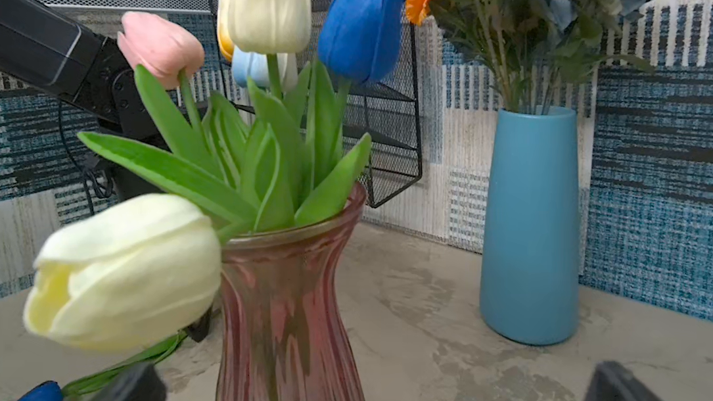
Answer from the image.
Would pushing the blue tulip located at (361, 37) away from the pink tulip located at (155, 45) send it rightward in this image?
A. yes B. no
A.
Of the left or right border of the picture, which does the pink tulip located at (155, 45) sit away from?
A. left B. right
B.
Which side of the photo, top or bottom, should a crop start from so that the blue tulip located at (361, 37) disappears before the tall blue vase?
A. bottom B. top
B.
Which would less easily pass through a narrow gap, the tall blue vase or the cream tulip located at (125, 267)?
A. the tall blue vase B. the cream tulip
A.
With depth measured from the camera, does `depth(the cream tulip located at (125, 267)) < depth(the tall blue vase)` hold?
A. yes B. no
A.
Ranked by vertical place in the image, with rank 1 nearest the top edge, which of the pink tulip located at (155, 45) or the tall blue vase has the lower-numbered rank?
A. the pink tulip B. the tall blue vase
A.
